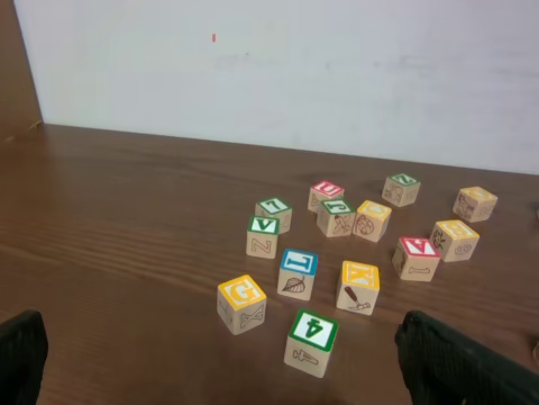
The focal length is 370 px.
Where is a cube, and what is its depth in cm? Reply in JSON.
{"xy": [312, 333], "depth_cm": 25.9}
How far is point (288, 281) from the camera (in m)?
0.32
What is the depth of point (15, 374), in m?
0.08
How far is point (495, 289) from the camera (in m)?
0.34
